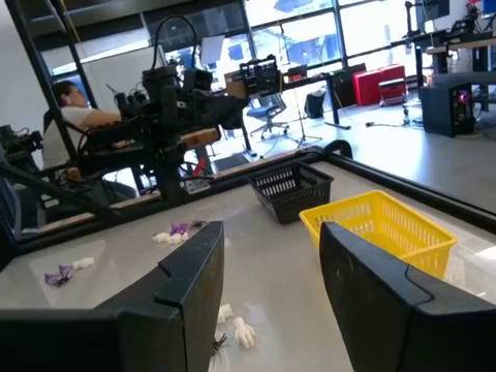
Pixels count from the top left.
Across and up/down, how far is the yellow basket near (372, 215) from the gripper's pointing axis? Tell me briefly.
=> You'd move 14.8 centimetres to the right and 13.5 centimetres down.
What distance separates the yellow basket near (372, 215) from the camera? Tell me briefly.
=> Looks like 43.8 centimetres.
